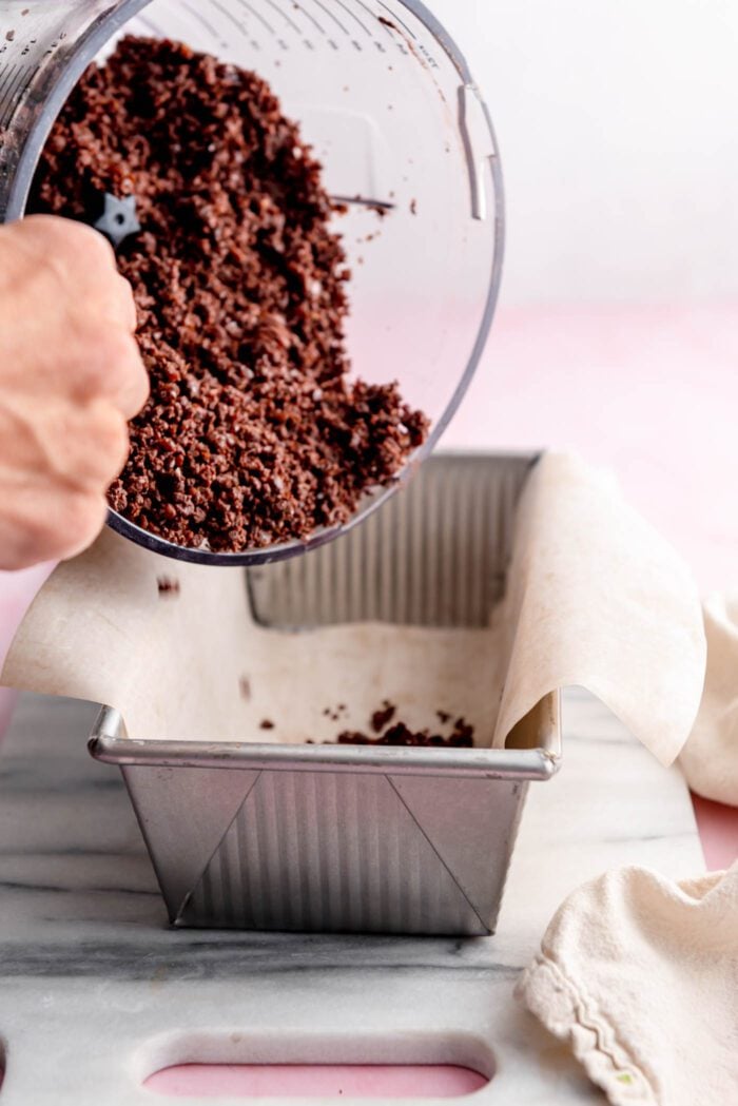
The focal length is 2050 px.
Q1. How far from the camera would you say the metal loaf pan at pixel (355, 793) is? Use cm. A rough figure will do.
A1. Roughly 59 centimetres.

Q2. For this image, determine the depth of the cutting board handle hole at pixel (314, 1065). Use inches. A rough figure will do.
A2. Roughly 23 inches.

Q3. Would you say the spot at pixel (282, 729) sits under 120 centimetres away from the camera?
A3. Yes.

